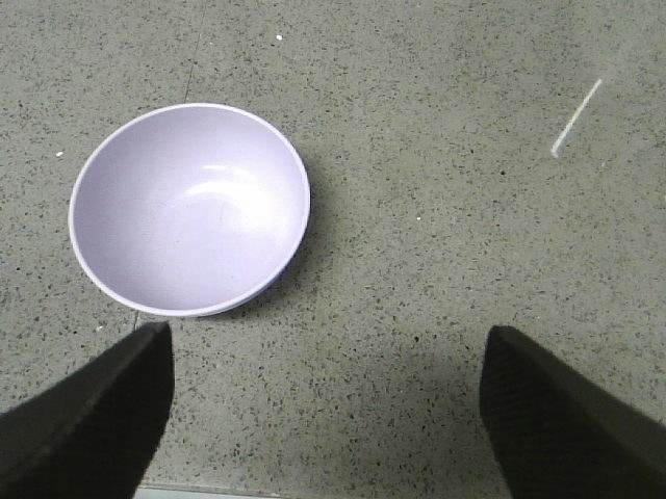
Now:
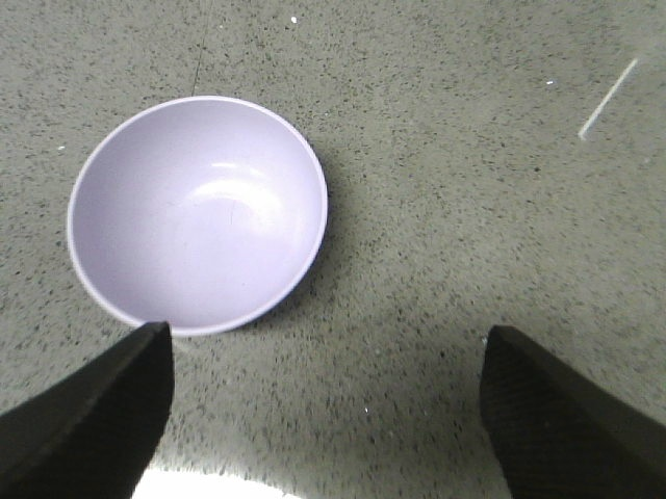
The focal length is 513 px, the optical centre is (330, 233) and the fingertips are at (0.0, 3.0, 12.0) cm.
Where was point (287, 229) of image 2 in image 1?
[272, 227]
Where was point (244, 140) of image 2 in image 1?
[233, 145]
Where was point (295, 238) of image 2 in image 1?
[279, 235]
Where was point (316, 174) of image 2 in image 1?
[300, 176]
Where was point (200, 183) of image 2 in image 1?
[191, 185]
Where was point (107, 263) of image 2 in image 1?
[105, 256]
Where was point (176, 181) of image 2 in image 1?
[169, 183]
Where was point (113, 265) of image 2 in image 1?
[111, 258]
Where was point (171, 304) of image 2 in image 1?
[163, 293]
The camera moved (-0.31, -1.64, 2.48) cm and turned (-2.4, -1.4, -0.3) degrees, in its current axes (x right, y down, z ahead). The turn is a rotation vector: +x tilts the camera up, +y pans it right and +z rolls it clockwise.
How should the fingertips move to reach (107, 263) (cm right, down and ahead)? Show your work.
Match in image 1: (105, 256)
Lens distortion: small
Without the rotation = (105, 256) rotated by (2.4, 1.4, 0.3) degrees = (120, 233)
Parallax in y = 233 - 263 = -30 px
Pixels from centre = 233 - 233 = 0 px
Depth = (focal length * move down - pixels from centre * move ahead) / parallax = (513 * (-1.64) - 0 * 2.48) / (-30) = (-841.32 - 0) / (-30) = -841.32 / (-30) = 28.0 cm
Right of the camera ≈ -12.0 cm
Down from the camera ≈ 1.6 cm
From the fingertips = (right, down, depth) - fingertips = (-12.0, 1.6, 28.0) - (0.0, 3.0, 12.0) = (-12.0, -1.4, 16.0) cm
Would closing now pinch that exact spot? no
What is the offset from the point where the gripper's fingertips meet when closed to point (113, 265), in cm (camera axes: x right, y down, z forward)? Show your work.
Match in image 1: (111, 258)
Lens distortion: small
Without the rotation = (111, 258) rotated by (2.4, 1.4, 0.3) degrees = (126, 235)
Parallax in y = 235 - 265 = -30 px
Pixels from centre = 235 - 233 = 2 px
Depth = (focal length * move down - pixels from centre * move ahead) / parallax = (513 * (-1.64) - 2 * 2.48) / (-30) = (-841.32 - 4.96) / (-30) = -846.28 / (-30) = 28.2 cm
Right of the camera = (x - centre x) * depth / focal length = (113 - 330) * 28.2 / 513 = -11.9 cm
Down from the camera = (y - centre y) * depth / focal length = (265 - 233) * 28.2 / 513 = 1.8 cm
From the fingertips = (right, down, depth) - fingertips = (-11.9, 1.8, 28.2) - (0.0, 3.0, 12.0) = (-11.9, -1.2, 16.2) cm
Would closing now pinch that exact spot? no
